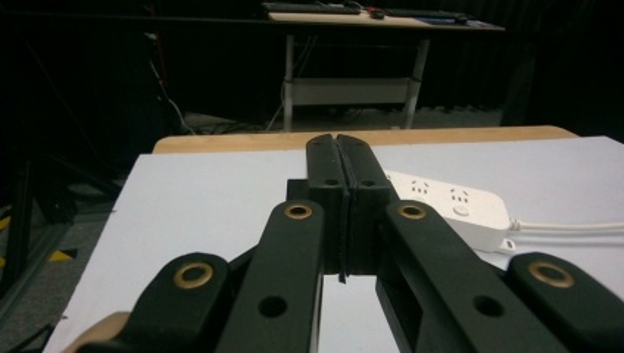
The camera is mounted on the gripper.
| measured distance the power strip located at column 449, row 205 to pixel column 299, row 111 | 2117 millimetres |
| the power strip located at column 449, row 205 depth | 327 millimetres |
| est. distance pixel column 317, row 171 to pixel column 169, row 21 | 1189 millimetres |
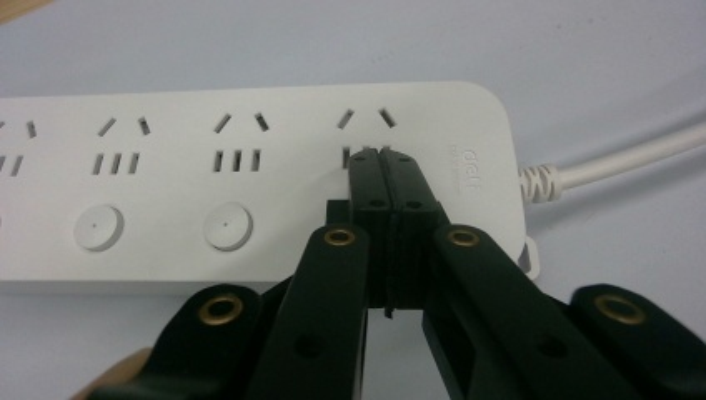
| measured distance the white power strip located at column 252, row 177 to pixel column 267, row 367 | 77 millimetres |
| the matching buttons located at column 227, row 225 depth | 109 millimetres |
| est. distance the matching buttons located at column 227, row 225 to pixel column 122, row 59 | 133 millimetres |
